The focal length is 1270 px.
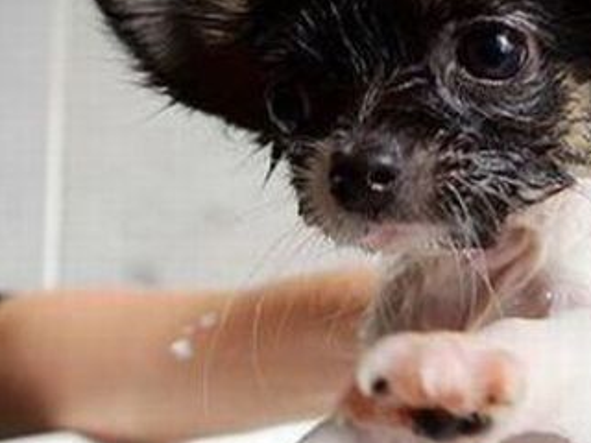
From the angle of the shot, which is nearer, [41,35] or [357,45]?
[357,45]

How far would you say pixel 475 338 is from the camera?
24 centimetres

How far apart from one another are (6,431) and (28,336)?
0.05 m

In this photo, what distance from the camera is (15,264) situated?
28.7 inches

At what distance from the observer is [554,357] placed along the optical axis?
25 centimetres

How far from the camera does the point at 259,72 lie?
9.4 inches

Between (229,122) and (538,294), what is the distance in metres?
0.07

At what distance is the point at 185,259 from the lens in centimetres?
53

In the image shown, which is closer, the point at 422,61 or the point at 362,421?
the point at 422,61

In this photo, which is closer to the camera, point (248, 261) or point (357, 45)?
point (357, 45)

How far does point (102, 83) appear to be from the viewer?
17.0 inches

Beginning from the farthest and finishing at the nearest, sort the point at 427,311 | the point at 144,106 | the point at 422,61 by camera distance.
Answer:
the point at 144,106 > the point at 427,311 > the point at 422,61

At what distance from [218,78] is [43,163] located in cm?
40

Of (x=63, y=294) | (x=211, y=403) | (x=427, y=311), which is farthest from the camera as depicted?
(x=63, y=294)

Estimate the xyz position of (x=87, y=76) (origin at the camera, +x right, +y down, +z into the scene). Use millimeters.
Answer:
(-79, -55, 482)

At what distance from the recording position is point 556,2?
0.70 feet

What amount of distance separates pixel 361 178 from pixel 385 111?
0.01 metres

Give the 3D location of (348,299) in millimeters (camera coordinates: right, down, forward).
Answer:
(12, 18, 285)

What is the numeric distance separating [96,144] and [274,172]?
0.28 m

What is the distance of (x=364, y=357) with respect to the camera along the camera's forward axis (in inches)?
9.7

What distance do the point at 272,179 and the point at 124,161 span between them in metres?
0.21

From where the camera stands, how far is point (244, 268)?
44 centimetres

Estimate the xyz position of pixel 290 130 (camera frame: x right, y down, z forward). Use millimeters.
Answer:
(-1, -17, 232)
